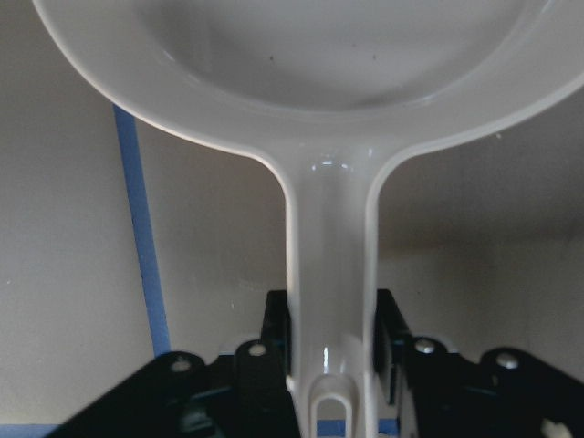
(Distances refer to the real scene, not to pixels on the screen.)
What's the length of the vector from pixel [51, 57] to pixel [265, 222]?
roughly 13.1 cm
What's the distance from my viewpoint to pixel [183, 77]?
roughly 18.7 cm
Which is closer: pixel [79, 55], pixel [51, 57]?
pixel [79, 55]
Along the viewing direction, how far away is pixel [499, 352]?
roughly 10.8 cm
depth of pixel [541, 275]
roughly 20.6 cm
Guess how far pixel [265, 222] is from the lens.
roughly 21.2 cm
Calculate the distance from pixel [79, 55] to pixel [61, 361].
roughly 17.1 cm
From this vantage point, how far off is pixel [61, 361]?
roughly 23.5 cm
